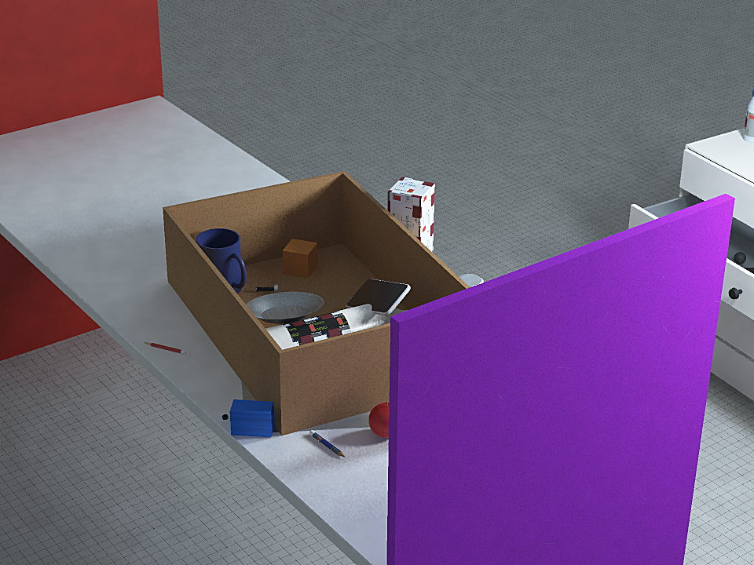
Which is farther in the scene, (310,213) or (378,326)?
(310,213)

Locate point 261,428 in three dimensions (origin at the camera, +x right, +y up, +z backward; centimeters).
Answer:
(-20.0, -25.2, -261.4)

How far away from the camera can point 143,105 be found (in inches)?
152.97

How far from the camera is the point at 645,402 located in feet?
8.083

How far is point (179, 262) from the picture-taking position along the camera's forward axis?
2.986 meters

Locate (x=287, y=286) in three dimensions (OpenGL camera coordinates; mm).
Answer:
(-182, -7, -3077)

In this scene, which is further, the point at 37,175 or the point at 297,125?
the point at 297,125

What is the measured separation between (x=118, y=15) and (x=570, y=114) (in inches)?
84.42

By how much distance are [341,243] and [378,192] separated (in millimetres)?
1661

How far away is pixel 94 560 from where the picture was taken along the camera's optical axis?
3298mm

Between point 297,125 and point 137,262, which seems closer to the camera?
point 137,262

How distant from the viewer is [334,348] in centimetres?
259.3

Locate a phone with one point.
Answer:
[379,296]

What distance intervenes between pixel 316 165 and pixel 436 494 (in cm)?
292.0

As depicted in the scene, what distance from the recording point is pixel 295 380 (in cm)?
258.7

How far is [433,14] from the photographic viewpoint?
635.1cm

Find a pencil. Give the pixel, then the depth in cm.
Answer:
[326, 443], 259.7 cm

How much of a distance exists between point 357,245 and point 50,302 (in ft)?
3.903

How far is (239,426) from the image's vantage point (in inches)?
102.99
